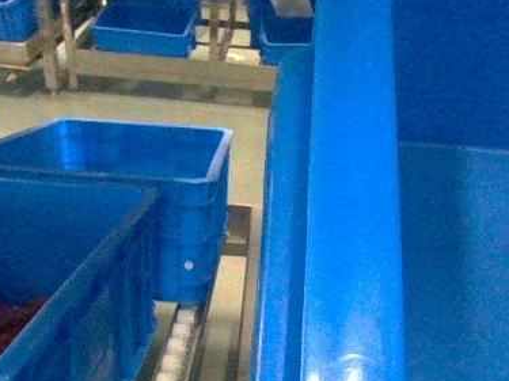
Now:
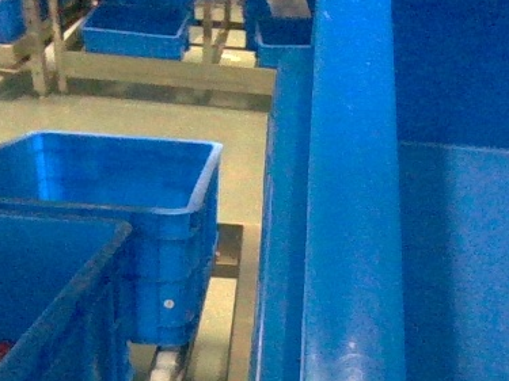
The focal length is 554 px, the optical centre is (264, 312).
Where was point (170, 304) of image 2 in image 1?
[189, 265]
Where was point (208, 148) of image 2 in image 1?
[220, 134]
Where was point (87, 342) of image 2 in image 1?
[125, 282]
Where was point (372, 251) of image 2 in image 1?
moved
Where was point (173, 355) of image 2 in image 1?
[191, 312]
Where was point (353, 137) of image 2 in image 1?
moved
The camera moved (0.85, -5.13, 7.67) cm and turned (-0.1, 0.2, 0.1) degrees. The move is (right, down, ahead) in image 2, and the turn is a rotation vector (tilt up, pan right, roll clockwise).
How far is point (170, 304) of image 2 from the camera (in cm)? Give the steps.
Same point in image 1: (189, 265)
Lens distortion: small
Without the rotation = (189, 265) rotated by (0.1, -0.2, -0.1) degrees = (187, 264)
Parallax in y = 264 - 304 = -40 px
Pixels from centre = 264 - 312 = -48 px
Depth = (focal length * move down - pixels from centre * move ahead) / parallax = (554 * (-5.13) - (-48) * 7.67) / (-40) = (-2842.02 - (-368.16)) / (-40) = -2473.86 / (-40) = 61.8 cm
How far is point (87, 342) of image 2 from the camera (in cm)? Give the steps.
Same point in image 1: (125, 282)
Lens distortion: small
Without the rotation = (125, 282) rotated by (0.1, -0.2, -0.1) degrees = (123, 281)
Parallax in y = 281 - 342 = -61 px
Pixels from centre = 281 - 312 = -31 px
Depth = (focal length * move down - pixels from centre * move ahead) / parallax = (554 * (-5.13) - (-31) * 7.67) / (-61) = (-2842.02 - (-237.77)) / (-61) = -2604.25 / (-61) = 42.7 cm
